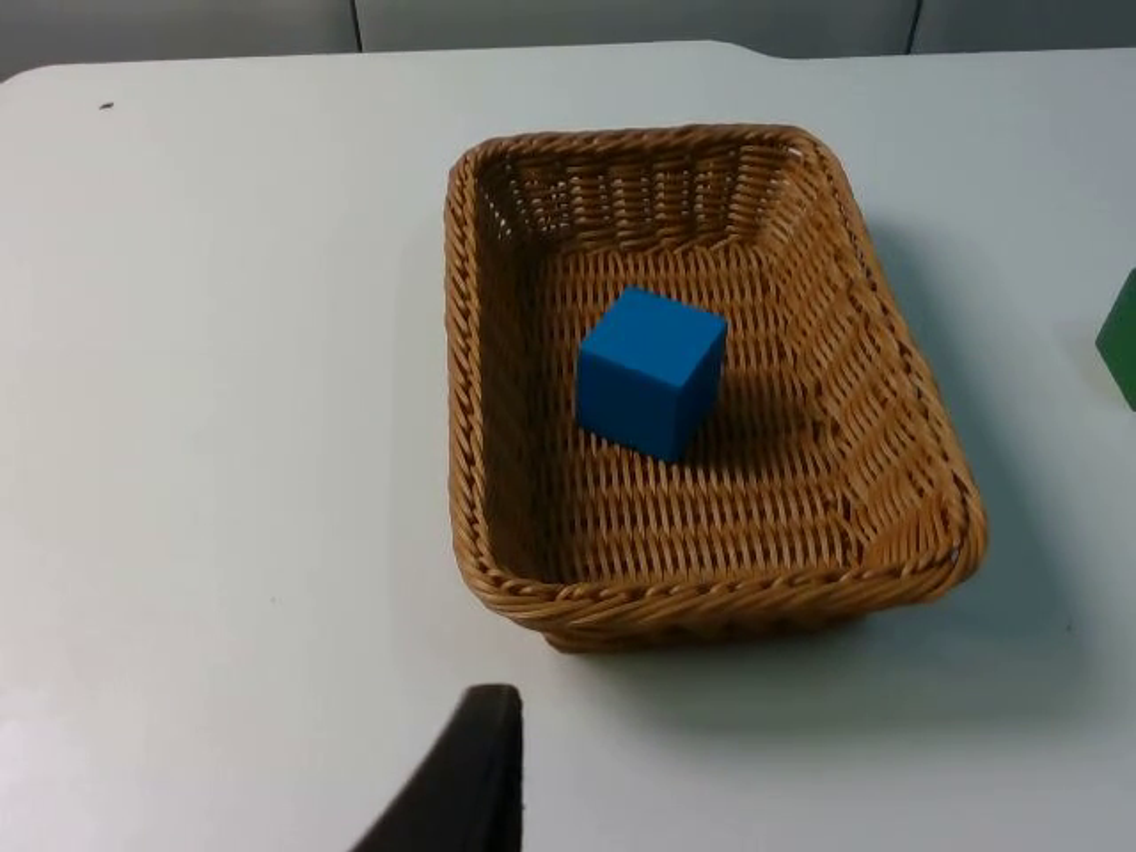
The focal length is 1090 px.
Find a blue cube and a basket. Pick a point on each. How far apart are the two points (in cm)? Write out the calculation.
Blue cube: pixel (652, 371), depth: about 46.6 cm
Basket: pixel (890, 426), depth: about 46.5 cm
Difference across the image: about 10.4 cm
Depth difference = 46.6 - 46.5 = 0.1 cm
Straight-line distance = sqrt(difference across the image^2 + depth difference^2) = sqrt(10.4^2 + 0.1^2) = 10.4 cm
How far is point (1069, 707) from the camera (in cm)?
43.4
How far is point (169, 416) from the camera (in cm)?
53.7
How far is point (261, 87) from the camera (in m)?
0.729
